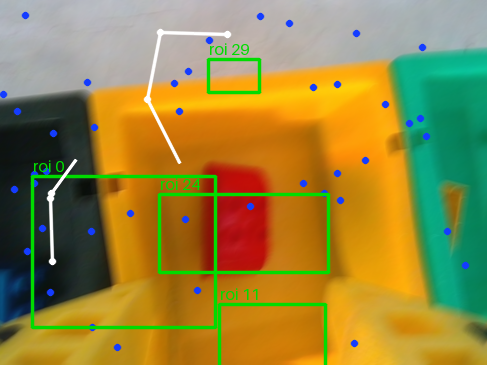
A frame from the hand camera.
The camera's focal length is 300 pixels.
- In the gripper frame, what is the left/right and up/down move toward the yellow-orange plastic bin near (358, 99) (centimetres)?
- right 5.2 cm; up 4.8 cm
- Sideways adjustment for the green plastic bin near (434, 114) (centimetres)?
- right 13.5 cm
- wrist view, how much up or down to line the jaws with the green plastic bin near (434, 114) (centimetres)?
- up 2.5 cm
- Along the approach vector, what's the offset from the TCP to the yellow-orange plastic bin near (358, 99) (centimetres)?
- 6.6 cm
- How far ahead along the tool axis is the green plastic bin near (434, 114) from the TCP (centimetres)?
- 13.8 cm
